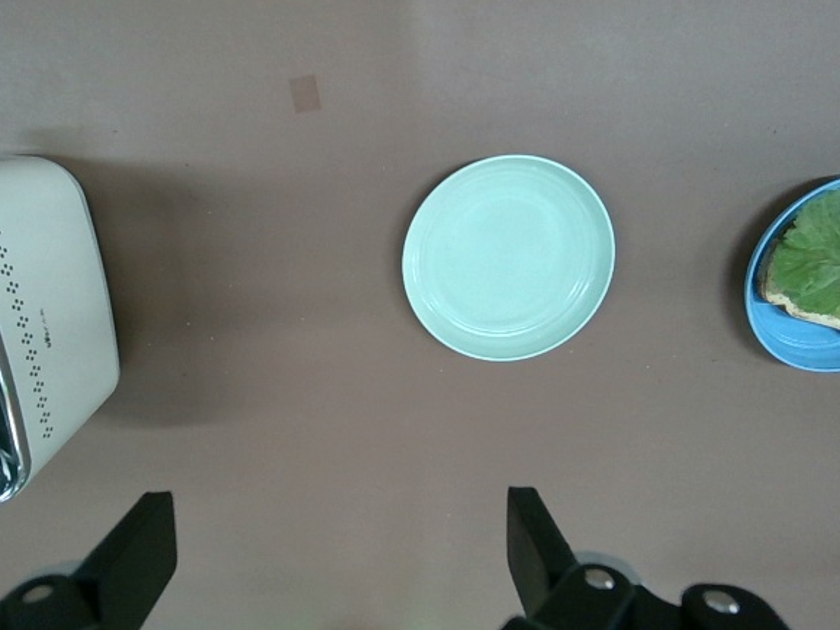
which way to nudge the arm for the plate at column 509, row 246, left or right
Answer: right
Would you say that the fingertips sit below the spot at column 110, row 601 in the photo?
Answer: no
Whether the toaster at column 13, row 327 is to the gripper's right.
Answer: no
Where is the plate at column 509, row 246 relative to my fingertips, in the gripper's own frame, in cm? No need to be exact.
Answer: 13 centimeters right, 7 centimeters up and 38 centimeters forward
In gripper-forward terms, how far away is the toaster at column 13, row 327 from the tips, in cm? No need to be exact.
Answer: 23 centimeters
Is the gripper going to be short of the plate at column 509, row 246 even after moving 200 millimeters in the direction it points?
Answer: yes
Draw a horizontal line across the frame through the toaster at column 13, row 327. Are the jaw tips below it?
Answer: yes
